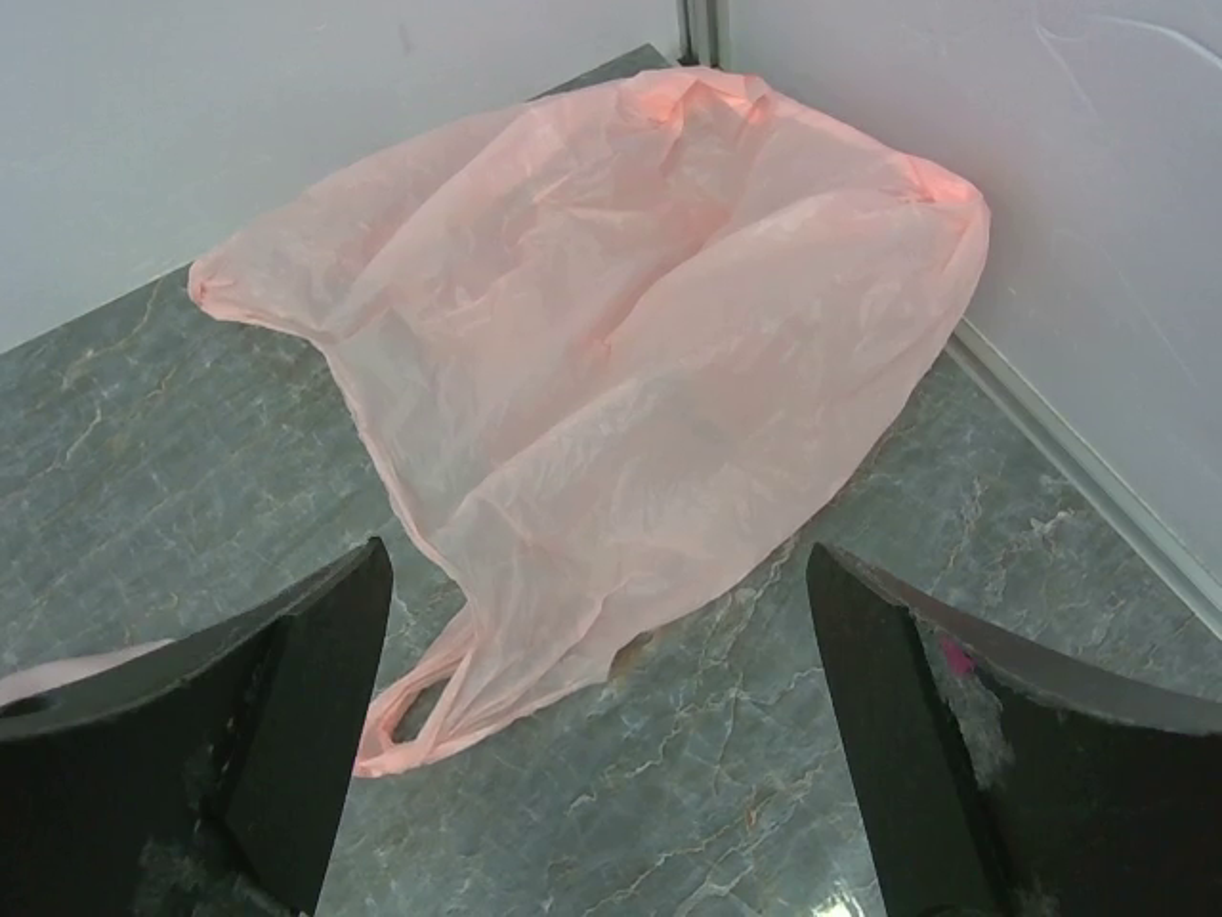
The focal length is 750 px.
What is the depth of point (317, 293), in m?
0.441
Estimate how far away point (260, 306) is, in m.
0.448
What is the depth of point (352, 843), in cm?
34.6
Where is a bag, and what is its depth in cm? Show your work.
Pixel: (621, 319)
Edges: (377, 465), (984, 255)
Size in the image = sqrt((984 - 377)**2 + (465 - 255)**2) = 642 px
Real size ~ 31.6 cm
Depth = focal length * real size / size in the image = 750 * 31.6 / 642 = 36.9 cm
